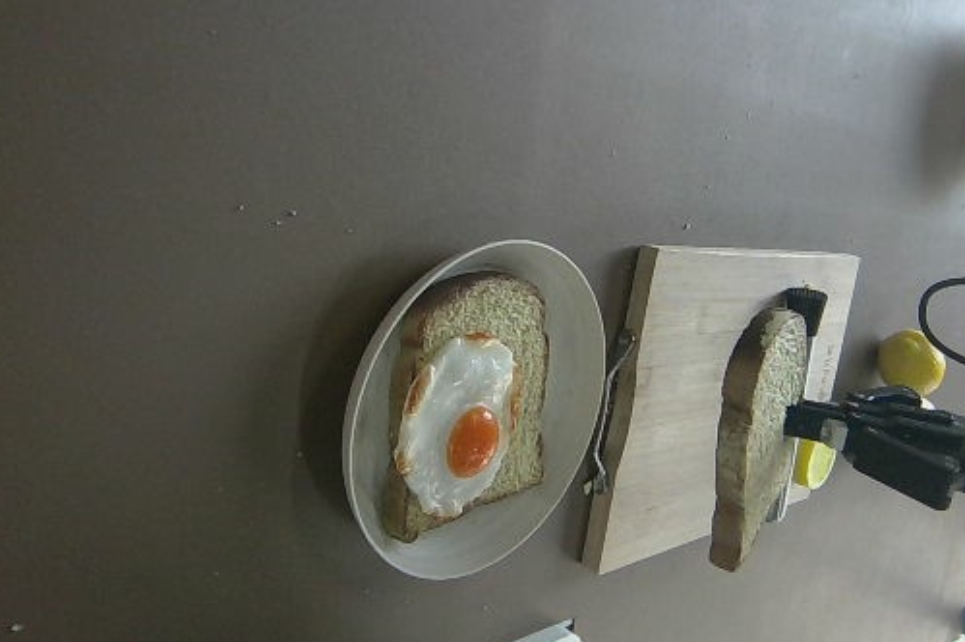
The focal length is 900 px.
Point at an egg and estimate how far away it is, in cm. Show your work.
Position in the image: (459, 414)
Endpoints: (429, 511), (484, 333)
Span in pixels = √((484 - 429)² + (511 - 333)²) = 186 px
True span ≈ 10.1 cm
Depth = focal length · true span / span in pixels = 900 · 10.1 / 186 = 48.9 cm
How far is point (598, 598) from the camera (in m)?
0.679
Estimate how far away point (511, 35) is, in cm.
50.4
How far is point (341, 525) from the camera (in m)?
0.485
